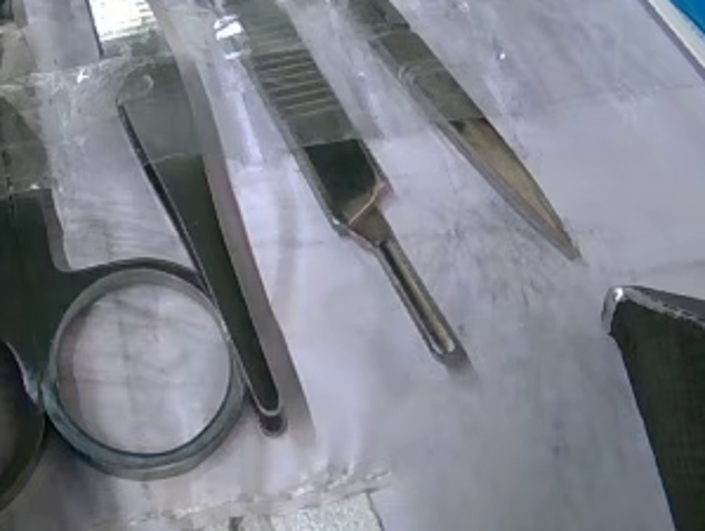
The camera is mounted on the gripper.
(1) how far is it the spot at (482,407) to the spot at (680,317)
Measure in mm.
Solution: approx. 22 mm
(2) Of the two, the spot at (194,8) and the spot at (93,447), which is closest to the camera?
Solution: the spot at (93,447)
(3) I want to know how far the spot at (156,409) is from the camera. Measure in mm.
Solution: approx. 97 mm
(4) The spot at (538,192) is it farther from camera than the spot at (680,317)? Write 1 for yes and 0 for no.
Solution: 1
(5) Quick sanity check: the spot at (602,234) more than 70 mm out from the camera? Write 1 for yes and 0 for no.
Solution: 1
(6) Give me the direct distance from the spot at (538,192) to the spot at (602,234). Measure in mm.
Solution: approx. 9 mm
